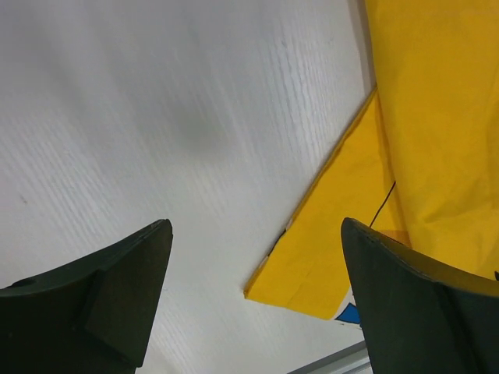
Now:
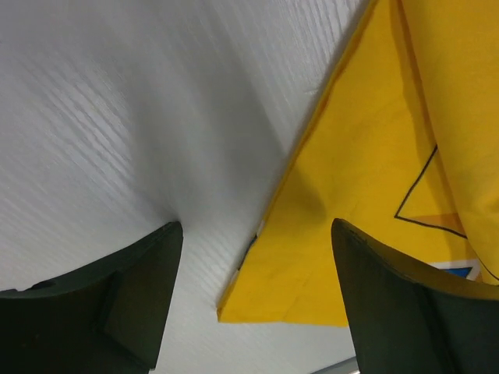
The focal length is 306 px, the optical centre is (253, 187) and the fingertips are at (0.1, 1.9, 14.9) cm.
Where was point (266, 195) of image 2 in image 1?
[295, 202]
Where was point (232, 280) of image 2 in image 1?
[262, 264]
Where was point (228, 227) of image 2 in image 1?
[264, 221]
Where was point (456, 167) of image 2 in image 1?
[406, 193]
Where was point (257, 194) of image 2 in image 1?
[287, 199]
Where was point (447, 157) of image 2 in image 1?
[401, 187]
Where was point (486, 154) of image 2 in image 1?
[423, 186]
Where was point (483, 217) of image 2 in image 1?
[421, 226]
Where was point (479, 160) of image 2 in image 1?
[418, 189]
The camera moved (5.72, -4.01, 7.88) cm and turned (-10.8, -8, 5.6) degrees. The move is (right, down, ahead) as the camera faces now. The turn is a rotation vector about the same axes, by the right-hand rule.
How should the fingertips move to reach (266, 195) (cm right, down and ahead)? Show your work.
In image 1: (295, 202)
Lens distortion: small
Corrected for the turn = (295, 202) rotated by (10.8, 8, -5.6) degrees = (339, 137)
Shift in x = 339 − 266 = 73 px
Pixels from centre = 339 − 253 = 86 px
Depth = (focal length × move right − pixels from centre × move ahead) / shift = (306 × 5.72 − 86 × 7.88) / 73 = (1750.32 − 677.68) / 73 = 1072.64 / 73 = 14.7 cm
Right of the camera = (x − centre x) × depth / focal length = (266 − 253) × 14.7 / 306 = 0.6 cm
Down from the camera = (y − centre y) × depth / focal length = (195 − 187) × 14.7 / 306 = 0.4 cm
From the fingertips = (right, down, depth) − fingertips = (0.6, 0.4, 14.7) − (0.1, 1.9, 14.9) = (0.5, -1.5, -0.2) cm
Is that point where the fingertips would close? maybe
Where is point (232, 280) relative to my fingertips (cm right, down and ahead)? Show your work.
In image 1: (262, 264)
Lens distortion: small
Corrected for the turn = (262, 264) rotated by (10.8, 8, -5.6) degrees = (309, 202)
Shift in y = 202 − 280 = -78 px
Pixels from centre = 202 − 187 = 15 px
Depth = (focal length × move down − pixels from centre × move ahead) / shift = (306 × (-4.01) − 15 × 7.88) / (-78) = (-1227.06 − 118.2) / (-78) = -1345.26 / (-78) = 17.2 cm
Right of the camera = (x − centre x) × depth / focal length = (232 − 253) × 17.2 / 306 = -1.2 cm
Down from the camera = (y − centre y) × depth / focal length = (280 − 187) × 17.2 / 306 = 5.2 cm
From the fingertips = (right, down, depth) − fingertips = (-1.2, 5.2, 17.2) − (0.1, 1.9, 14.9) = (-1.3, 3.3, 2.3) cm
Is that point where the fingertips would close? no
